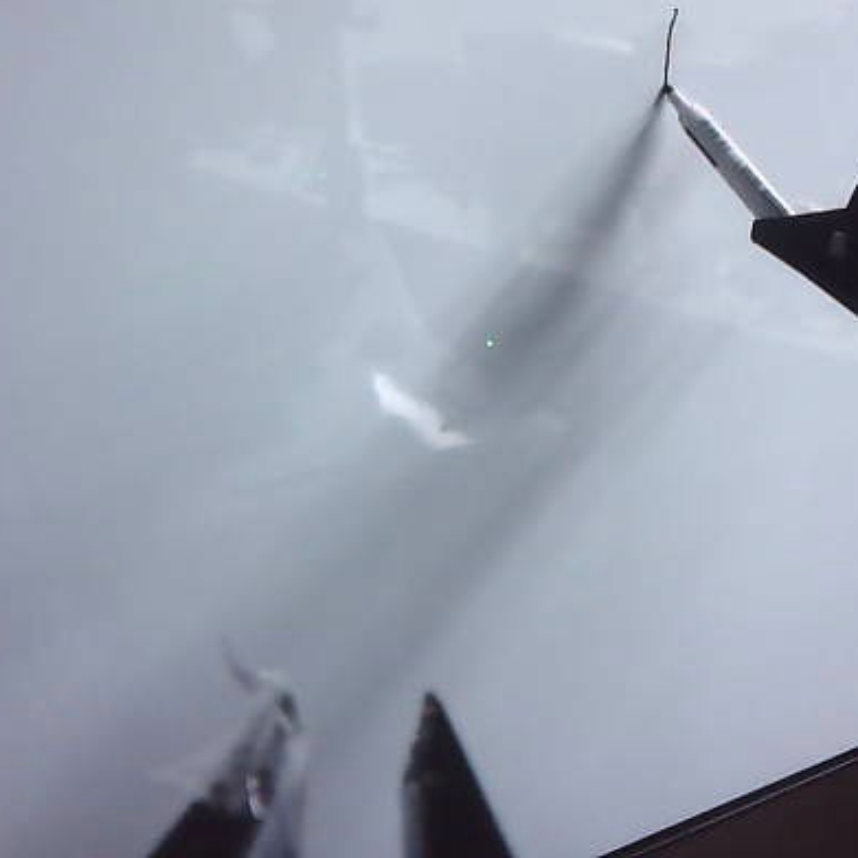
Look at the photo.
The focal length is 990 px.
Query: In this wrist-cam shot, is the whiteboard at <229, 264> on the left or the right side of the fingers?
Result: left
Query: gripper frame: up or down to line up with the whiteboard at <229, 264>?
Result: down
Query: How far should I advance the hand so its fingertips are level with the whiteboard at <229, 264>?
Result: 33.8 cm
